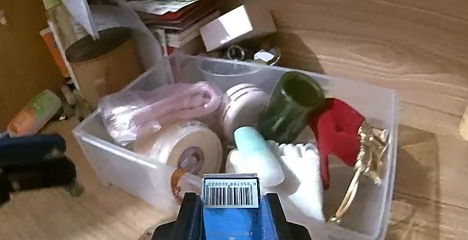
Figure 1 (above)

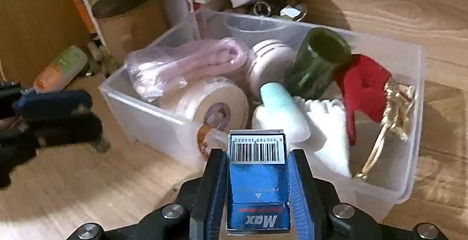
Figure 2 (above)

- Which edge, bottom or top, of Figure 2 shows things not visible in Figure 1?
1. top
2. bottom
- 2. bottom
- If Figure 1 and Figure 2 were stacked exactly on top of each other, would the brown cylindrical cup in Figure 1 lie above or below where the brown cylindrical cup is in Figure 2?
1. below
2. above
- 1. below
